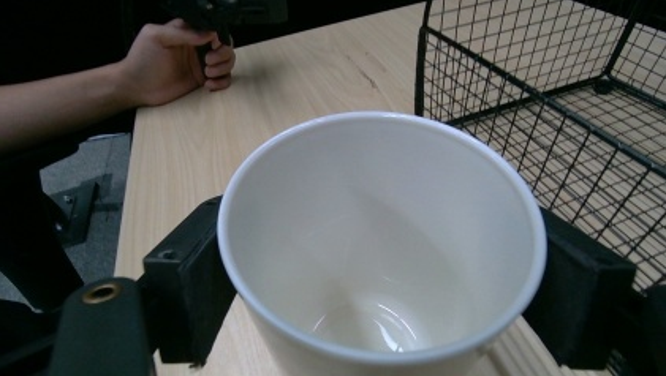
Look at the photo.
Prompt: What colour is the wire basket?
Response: The wire basket is black.

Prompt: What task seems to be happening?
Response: A gripper seems to be picking up or moving a cup.

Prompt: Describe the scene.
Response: A white cup is held between two black gripper jaws above a light wooden table. A black wire basket sits on the right. At the upper left, a person's hand grips a dark handle-like object.

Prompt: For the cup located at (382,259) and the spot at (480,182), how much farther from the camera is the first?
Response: 39 mm.

